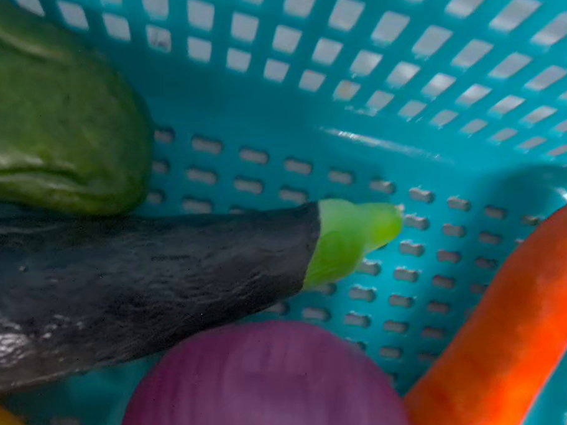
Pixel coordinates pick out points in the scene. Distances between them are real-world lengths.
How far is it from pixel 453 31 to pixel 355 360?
0.236 feet

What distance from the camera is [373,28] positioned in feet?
0.33

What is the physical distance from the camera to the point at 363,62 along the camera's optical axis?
0.11 metres

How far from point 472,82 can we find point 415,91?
0.01m

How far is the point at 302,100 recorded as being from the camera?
0.428ft

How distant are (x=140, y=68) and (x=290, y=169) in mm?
53

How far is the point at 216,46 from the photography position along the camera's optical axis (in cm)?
11.4

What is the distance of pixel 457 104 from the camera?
12.1cm

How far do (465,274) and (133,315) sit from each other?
0.12 metres

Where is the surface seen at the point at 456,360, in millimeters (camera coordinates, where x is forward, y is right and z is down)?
(126, 54, 44)

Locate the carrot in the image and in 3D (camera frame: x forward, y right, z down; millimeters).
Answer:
(534, 320), at (122, 75, 31)

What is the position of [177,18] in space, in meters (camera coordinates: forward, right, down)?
(0.107, -0.026, -0.043)

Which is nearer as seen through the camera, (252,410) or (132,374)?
(252,410)

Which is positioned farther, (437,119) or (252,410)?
(437,119)

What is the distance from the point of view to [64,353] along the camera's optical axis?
3.71 inches

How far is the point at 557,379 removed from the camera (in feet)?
0.49

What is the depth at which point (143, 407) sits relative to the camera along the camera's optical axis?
0.09 metres
